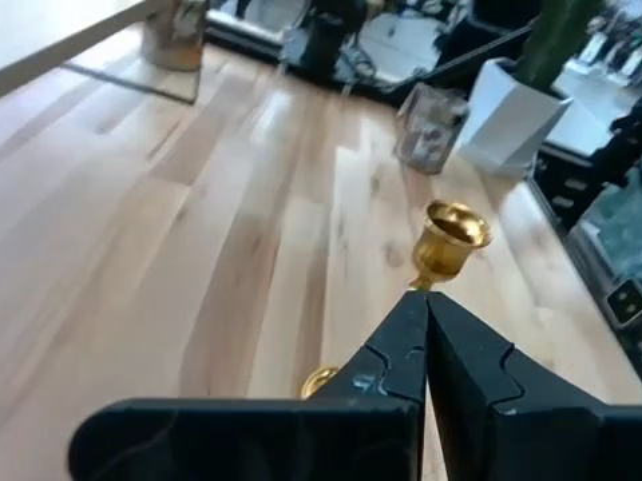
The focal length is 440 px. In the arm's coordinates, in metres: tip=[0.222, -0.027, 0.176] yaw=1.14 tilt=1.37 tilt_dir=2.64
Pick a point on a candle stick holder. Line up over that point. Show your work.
Candle stick holder: at (451, 241)
Where the gripper would land: below the image
Error right in the image ~ 0.026 m
Error up in the image ~ 0.078 m
Image right, in the arm's axes = (cos(yaw), sin(yaw)) = (cos(1.14), sin(1.14)) = (0.418, 0.909)
Image up, in the arm's axes = (-sin(yaw), cos(yaw)) = (-0.909, 0.418)
Move = error right * image right + error up * image up = 0.026 * (0.418, 0.909) + 0.078 * (-0.909, 0.418) = (-0.060, 0.056) m
Goal = tip + move = (0.222, -0.027) + (-0.060, 0.056) = (0.162, 0.029) m
Length of the move = sqrt((-0.060)**2 + 0.056**2) = 0.082 m
Lined up before moving (within 0.02 m)? 0.082 >= 0.02, so no
